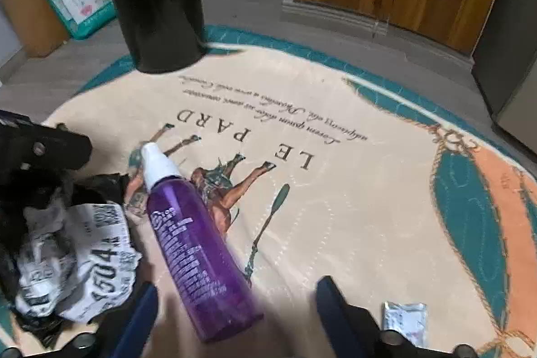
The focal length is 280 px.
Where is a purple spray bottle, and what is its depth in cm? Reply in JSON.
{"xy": [215, 293], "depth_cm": 11.4}
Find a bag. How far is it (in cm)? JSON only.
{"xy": [77, 13], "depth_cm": 72.2}
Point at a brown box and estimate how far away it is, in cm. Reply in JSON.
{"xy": [39, 30], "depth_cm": 70.8}
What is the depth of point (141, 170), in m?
0.184
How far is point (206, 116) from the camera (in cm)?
20.6
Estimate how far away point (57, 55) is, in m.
0.792
